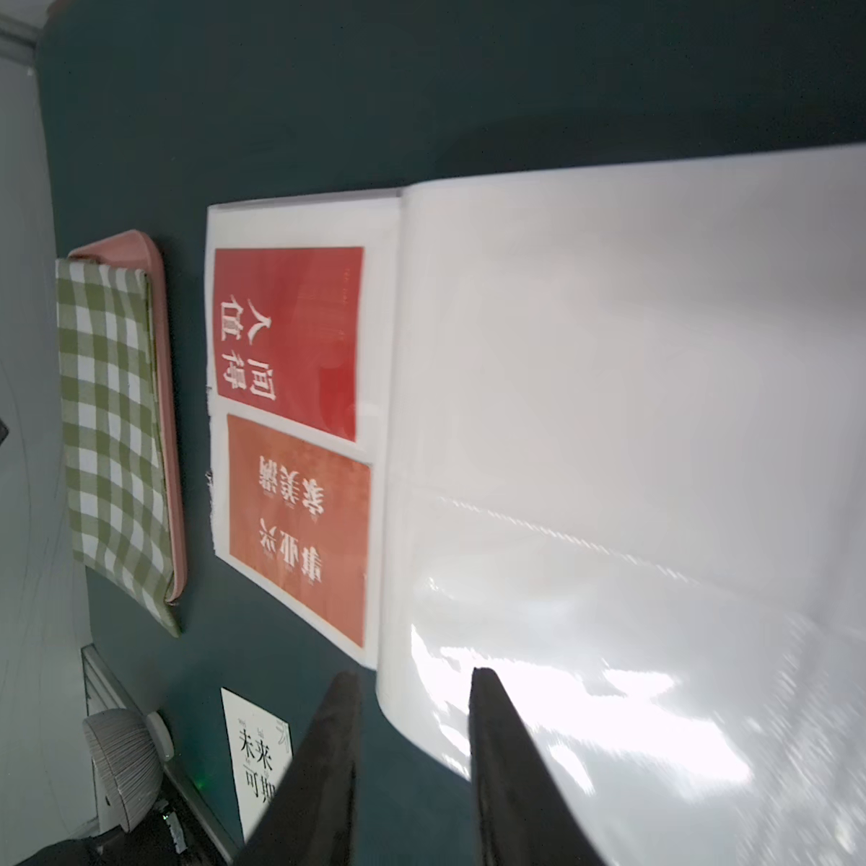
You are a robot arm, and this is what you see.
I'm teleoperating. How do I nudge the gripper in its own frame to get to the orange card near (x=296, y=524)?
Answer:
6.4 cm to the left, 10.0 cm down, 18.5 cm forward.
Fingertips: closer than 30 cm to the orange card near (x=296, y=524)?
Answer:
Yes.
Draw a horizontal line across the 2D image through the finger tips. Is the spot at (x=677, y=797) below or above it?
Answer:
Below.
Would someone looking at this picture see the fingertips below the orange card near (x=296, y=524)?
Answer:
Yes.
